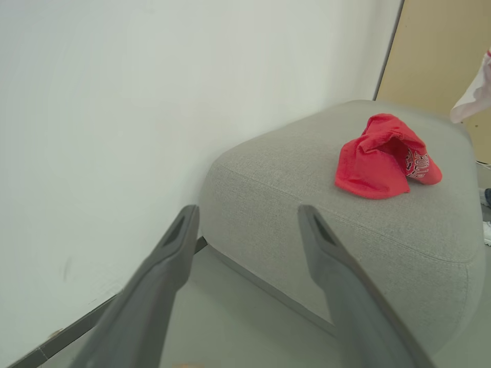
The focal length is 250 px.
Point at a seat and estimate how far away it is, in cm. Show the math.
Pixel: (285, 168)
Opposite edges: (207, 173), (484, 249)
Apparent size = sqrt((484 - 207)^2 + (249 - 173)^2) = 287 px
True size ≈ 54.1 cm
Depth = focal length * true size / apparent size = 250 * 54.1 / 287 = 47.1 cm
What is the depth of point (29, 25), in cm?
29.4
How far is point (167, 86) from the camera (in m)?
0.486
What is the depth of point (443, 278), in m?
0.356
